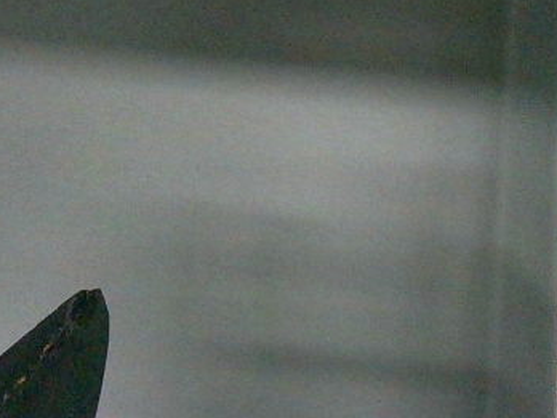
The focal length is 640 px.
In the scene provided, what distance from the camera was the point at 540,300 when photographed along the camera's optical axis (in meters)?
0.13

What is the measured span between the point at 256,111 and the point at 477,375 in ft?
0.25

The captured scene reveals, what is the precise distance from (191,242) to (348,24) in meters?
0.07

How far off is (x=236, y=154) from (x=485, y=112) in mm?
59

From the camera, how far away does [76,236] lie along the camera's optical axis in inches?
5.91

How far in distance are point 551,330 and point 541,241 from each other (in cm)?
1.9

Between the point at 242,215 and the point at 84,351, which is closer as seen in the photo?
the point at 84,351

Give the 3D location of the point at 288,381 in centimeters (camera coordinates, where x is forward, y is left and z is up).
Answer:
(13.6, -0.2, -3.6)

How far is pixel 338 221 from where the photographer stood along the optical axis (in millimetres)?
144

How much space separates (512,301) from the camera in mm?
134

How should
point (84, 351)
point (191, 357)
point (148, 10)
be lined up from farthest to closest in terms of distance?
point (148, 10)
point (191, 357)
point (84, 351)

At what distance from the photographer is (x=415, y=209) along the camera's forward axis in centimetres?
14.2

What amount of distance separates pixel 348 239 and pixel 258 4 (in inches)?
2.58

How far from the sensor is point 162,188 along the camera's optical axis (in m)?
0.15

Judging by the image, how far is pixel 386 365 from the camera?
0.13m

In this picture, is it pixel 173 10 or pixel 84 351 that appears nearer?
pixel 84 351

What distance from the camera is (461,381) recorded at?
5.16 inches

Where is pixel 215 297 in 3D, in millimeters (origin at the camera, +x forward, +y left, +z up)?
(142, 14, -19)

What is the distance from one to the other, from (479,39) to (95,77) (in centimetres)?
9.5

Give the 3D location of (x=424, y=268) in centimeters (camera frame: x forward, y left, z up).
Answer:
(13.8, -3.1, -1.3)

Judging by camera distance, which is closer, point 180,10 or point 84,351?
point 84,351

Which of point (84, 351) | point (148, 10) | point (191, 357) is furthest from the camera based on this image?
point (148, 10)

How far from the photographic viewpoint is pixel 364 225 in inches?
5.62
